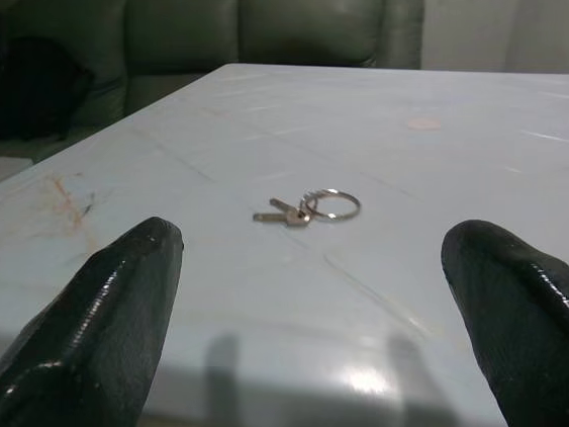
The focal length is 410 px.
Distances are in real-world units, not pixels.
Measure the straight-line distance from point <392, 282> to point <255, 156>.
215 mm.
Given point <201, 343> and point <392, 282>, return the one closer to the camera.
Point <201, 343>.
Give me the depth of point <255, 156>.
395 mm.
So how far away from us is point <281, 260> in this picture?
240 mm.
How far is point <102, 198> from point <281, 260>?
165 mm.
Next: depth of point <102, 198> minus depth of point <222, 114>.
-217 mm.
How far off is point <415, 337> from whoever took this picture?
186 mm.
